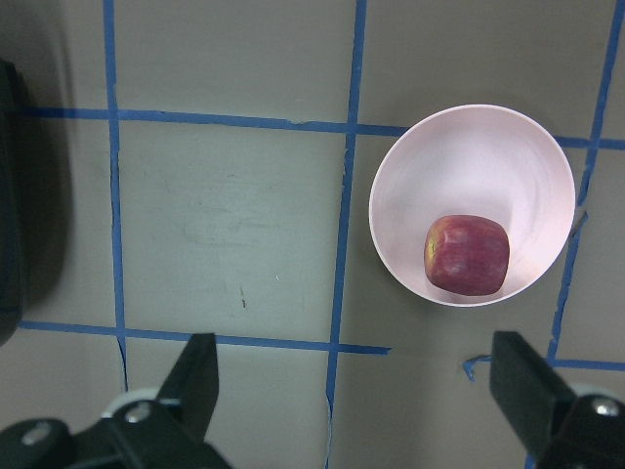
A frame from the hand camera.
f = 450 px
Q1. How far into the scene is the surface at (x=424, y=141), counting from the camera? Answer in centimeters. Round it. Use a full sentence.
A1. The distance between the lens and the surface at (x=424, y=141) is 45 cm.

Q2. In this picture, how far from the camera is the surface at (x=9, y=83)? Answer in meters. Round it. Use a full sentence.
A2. From where the picture was taken, the surface at (x=9, y=83) is about 0.43 m away.

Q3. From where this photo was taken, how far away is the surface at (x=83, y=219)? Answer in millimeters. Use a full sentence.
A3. In camera coordinates, the surface at (x=83, y=219) has a depth of 482 mm.

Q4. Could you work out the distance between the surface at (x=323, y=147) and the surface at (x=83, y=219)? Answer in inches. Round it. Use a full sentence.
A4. The segment joining the surface at (x=323, y=147) and the surface at (x=83, y=219) has a length of 11 in.

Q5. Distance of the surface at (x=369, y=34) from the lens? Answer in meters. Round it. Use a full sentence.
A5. From the lens, the surface at (x=369, y=34) is about 0.44 m away.

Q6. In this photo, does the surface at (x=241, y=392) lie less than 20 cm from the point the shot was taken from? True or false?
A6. false

